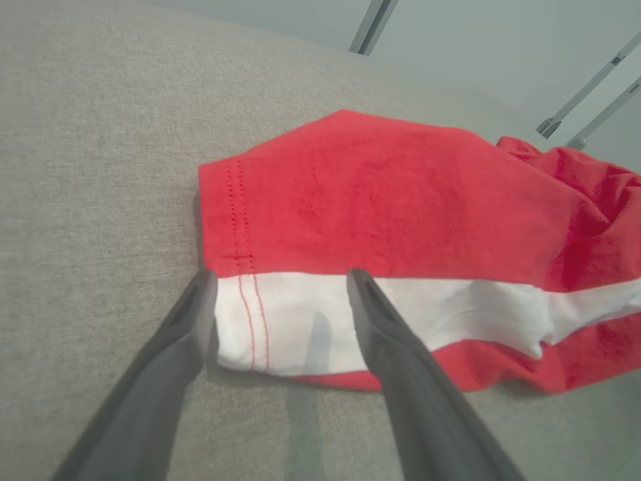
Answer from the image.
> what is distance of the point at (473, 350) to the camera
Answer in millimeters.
The distance between the lens and the point at (473, 350) is 162 millimeters.
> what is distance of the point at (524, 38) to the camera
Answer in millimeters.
The distance between the lens and the point at (524, 38) is 862 millimeters.
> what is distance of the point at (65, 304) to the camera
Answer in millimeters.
The distance between the lens and the point at (65, 304) is 104 millimeters.
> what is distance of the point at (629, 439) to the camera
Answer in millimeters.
The distance between the lens and the point at (629, 439) is 230 millimeters.
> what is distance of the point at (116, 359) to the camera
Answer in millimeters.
The distance between the lens and the point at (116, 359) is 104 millimeters.
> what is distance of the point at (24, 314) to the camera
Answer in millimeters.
The distance between the lens and the point at (24, 314) is 97 millimeters.
